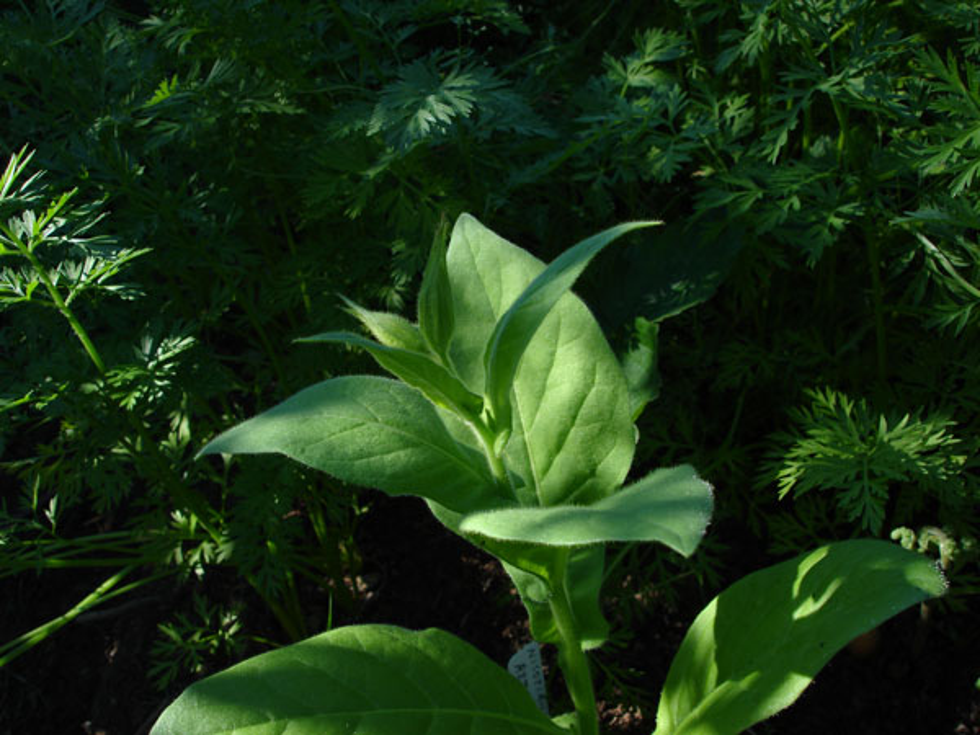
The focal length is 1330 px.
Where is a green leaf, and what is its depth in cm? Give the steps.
Location: (371, 441)
Endpoints: (221, 435), (489, 471)
Apparent size = √((489 - 221)² + (471 - 435)²) = 270 px
True size ≈ 12.4 cm
Depth = focal length × true size / apparent size = 1330 × 12.4 / 270 = 61.1 cm
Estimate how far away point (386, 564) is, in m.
1.011
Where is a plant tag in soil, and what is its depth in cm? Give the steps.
Location: (530, 673)
Endpoints: (523, 647), (549, 716)
Apparent size = √((549 - 523)² + (716 - 647)²) = 74 px
True size ≈ 4.3 cm
Depth = focal length × true size / apparent size = 1330 × 4.3 / 74 = 77.3 cm
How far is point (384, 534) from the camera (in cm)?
102.9
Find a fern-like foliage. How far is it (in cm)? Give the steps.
Location: (866, 456)
Endpoints: (776, 449), (964, 464)
Apparent size = √((964 - 776)² + (464 - 449)²) = 189 px
True size ≈ 10.8 cm
Depth = focal length × true size / apparent size = 1330 × 10.8 / 189 = 76.0 cm
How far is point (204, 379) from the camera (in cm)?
83.0
